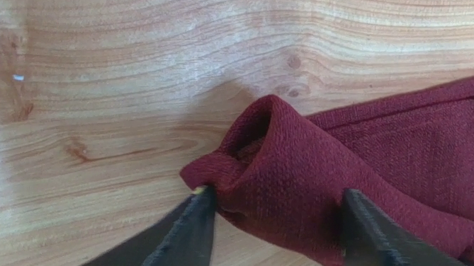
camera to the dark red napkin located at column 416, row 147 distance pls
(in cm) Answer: 20.2 centimetres.
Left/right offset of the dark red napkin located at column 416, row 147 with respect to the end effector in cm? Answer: Right: 6.0 centimetres.
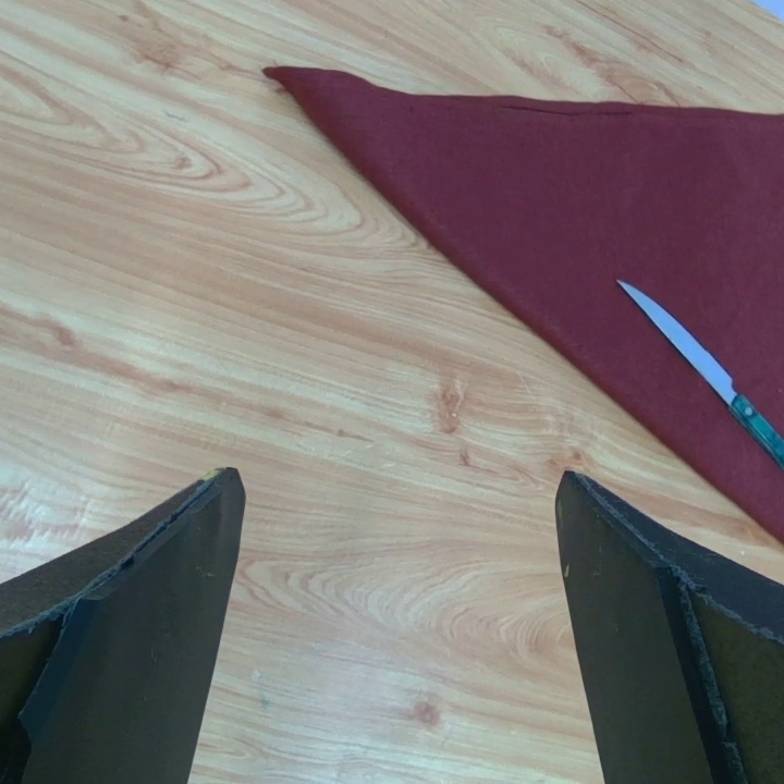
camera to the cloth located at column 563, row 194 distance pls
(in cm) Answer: 47.2 centimetres.
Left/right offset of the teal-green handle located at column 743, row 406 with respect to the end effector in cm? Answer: Right: 23.9 centimetres.
